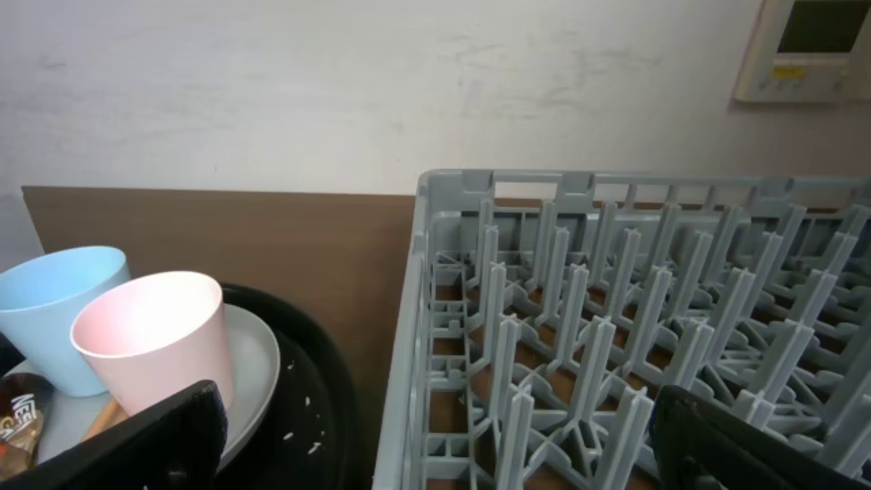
Looking down the gripper's axis, how far ahead of the tips is the small light-blue cup at [56, 283]? Give it in cm. Tell me briefly. -> Roughly 19.2 cm ahead of the tips.
How much further along its pointing direction must the tool tip go to reach the level of the pale plate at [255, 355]? Give it in cm. Tell me briefly. -> Approximately 19.4 cm.
Distance of the pink cup at [150, 331] from the gripper fingertips? Give it in cm. Tell me briefly. -> I estimate 26.1 cm.
